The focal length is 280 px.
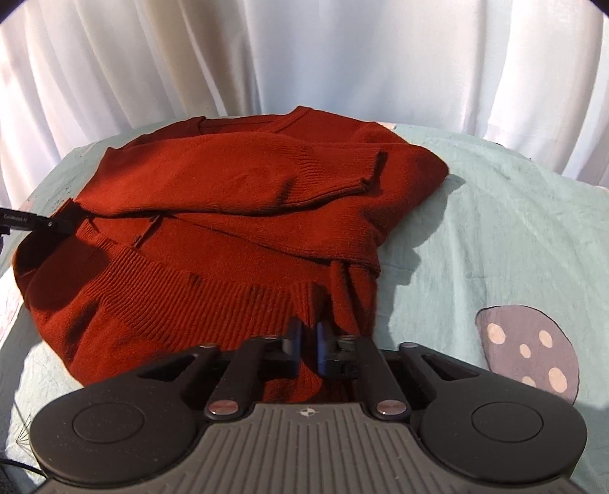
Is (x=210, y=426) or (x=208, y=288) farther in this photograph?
(x=208, y=288)

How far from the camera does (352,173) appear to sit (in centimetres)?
22.7

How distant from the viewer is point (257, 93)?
410 mm

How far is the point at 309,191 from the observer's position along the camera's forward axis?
0.736ft

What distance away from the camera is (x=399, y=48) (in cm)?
29.2

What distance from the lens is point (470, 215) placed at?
213mm

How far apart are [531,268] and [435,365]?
0.554 ft

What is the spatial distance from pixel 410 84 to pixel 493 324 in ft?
1.13

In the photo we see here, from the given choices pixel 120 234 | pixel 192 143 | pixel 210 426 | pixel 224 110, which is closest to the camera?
pixel 210 426

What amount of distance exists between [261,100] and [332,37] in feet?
0.54

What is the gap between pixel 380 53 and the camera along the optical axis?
0.31m

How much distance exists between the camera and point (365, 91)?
371 mm

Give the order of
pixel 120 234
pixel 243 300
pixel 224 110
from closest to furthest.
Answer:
pixel 243 300 < pixel 120 234 < pixel 224 110

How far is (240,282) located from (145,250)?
11.1 cm

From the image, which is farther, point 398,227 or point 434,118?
point 434,118

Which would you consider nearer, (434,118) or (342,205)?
(342,205)

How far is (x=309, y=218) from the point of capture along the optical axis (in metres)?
0.22

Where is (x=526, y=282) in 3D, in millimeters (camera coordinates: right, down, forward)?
(163, 17, 168)

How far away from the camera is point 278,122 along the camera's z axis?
340mm

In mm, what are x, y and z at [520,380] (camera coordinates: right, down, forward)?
(132, 75, 128)

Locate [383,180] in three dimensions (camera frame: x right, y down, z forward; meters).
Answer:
(0.060, -0.063, 0.218)

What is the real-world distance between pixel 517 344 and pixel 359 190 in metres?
0.16

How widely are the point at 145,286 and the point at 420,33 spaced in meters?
0.42
